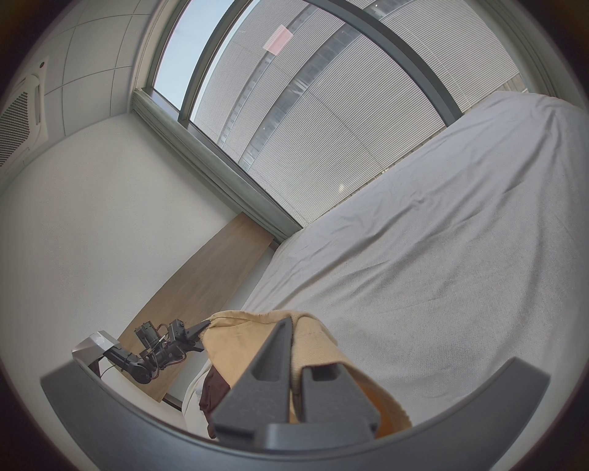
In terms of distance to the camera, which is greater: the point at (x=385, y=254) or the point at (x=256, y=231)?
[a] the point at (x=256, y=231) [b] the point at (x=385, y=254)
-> [a]
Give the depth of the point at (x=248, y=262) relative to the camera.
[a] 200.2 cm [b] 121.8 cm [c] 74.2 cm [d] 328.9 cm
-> [b]
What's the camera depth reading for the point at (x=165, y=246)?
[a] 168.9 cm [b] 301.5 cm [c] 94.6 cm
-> [c]
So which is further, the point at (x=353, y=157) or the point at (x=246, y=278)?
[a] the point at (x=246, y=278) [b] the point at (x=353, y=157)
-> [a]
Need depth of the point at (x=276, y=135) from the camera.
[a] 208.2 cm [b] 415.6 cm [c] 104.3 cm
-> [c]
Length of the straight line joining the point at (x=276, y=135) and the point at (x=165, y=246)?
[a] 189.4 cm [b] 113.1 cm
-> [b]
